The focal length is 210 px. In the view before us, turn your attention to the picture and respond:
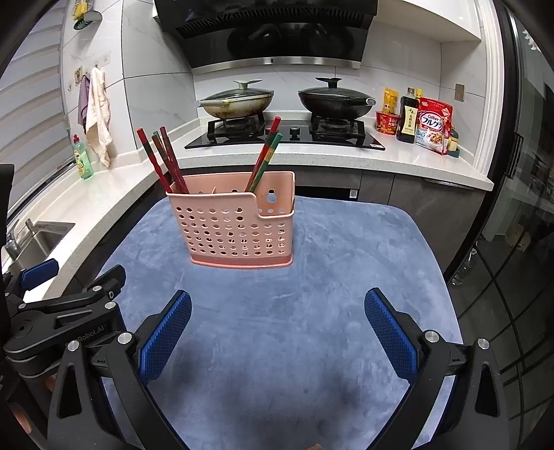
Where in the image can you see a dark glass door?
[526,173]

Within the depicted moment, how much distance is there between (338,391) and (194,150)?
819 mm

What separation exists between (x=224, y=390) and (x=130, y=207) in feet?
1.759

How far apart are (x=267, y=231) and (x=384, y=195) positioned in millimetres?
557

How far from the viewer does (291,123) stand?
0.952 meters

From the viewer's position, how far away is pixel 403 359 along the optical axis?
6.6 cm

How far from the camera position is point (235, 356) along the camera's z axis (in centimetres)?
24.1

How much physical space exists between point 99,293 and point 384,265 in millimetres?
398

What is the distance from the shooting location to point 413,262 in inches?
13.81

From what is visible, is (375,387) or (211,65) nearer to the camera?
(375,387)

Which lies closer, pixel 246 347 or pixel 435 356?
pixel 435 356

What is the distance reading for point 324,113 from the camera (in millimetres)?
730

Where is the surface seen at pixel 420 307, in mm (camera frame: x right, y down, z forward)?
(231, 122, 278)

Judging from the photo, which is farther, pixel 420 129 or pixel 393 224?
pixel 420 129

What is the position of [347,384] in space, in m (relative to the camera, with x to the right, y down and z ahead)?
(0.085, 0.187, 0.207)

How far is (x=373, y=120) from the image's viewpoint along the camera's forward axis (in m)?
1.002

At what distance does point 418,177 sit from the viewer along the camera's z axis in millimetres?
619

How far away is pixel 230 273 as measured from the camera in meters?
0.351
